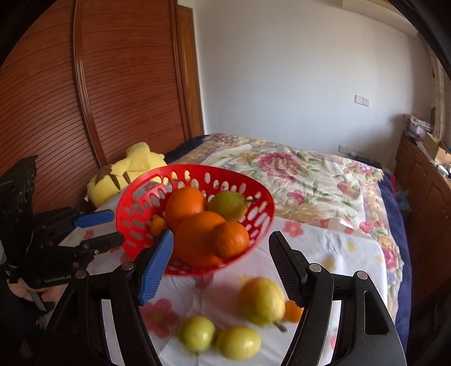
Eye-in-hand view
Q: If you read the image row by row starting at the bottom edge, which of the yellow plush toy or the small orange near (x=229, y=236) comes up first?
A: the small orange
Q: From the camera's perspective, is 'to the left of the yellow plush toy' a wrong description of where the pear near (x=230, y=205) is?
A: yes
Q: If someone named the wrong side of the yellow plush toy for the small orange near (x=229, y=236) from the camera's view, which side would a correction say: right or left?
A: right
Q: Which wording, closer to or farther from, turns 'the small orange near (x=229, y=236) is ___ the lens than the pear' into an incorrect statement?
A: farther from
